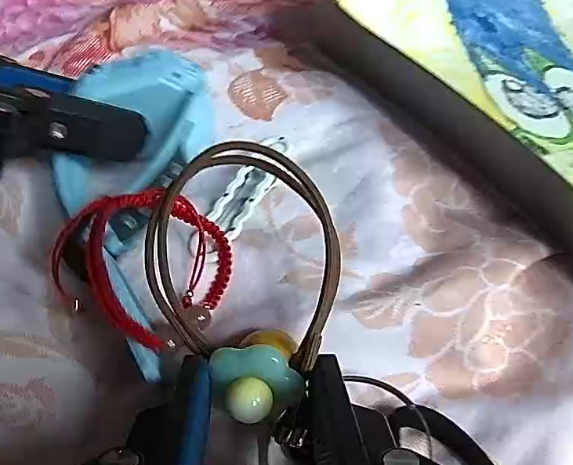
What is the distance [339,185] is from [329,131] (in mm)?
30

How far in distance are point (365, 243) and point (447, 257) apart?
2.8 centimetres

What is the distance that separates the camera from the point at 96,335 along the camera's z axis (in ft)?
0.44

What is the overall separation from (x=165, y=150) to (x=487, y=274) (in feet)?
0.36

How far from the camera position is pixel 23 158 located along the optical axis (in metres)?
0.15

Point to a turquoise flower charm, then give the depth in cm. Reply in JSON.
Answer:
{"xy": [253, 381], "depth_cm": 11.2}

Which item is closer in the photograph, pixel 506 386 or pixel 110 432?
pixel 110 432

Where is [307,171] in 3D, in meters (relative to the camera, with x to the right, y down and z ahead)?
(0.008, -0.023, 0.180)

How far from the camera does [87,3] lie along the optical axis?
299 millimetres

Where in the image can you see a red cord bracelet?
[132,252]

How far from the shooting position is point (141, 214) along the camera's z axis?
5.43 inches

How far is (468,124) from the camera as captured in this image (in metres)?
0.17

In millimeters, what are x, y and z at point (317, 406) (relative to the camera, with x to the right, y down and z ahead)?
(7, 36, 97)

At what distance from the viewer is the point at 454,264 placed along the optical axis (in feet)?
0.50

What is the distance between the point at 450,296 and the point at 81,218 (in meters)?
0.12

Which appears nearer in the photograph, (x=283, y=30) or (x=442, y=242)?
(x=442, y=242)

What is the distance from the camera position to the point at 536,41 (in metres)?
0.25

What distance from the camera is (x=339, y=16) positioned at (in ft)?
0.69

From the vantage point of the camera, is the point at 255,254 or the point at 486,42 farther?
the point at 486,42
